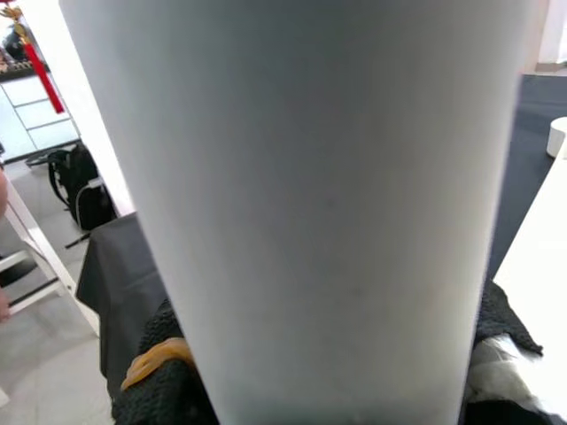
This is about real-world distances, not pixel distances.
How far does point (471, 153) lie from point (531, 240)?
0.770 feet

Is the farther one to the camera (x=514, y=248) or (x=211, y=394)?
(x=514, y=248)

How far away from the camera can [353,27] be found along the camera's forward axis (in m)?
0.034

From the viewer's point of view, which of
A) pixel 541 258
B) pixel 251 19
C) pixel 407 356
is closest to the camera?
pixel 251 19

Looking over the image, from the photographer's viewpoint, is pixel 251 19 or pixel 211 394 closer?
pixel 251 19

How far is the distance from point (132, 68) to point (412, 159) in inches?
1.26

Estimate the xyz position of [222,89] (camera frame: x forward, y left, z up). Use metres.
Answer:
(0.037, 0.007, 0.012)

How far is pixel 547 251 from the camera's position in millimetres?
222

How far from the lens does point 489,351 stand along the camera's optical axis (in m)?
0.062

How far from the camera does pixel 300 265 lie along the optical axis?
45 millimetres

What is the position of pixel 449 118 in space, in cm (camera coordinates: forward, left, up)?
(3.9, -1.8, 1.0)

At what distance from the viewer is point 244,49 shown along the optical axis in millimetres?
35

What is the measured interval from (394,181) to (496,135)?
0.014 metres

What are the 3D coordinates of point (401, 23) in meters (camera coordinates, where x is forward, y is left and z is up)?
(0.034, -0.011, 0.018)

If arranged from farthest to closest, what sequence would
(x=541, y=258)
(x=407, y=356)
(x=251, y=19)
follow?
(x=541, y=258), (x=407, y=356), (x=251, y=19)

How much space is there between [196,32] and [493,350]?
0.217 feet

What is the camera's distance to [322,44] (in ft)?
0.114

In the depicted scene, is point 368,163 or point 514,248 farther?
point 514,248

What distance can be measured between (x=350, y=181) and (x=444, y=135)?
1.1cm

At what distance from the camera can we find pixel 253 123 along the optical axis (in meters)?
0.038

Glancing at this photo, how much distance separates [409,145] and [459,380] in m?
0.045

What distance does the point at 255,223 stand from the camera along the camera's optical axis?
0.043 metres

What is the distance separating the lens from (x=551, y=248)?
223 mm
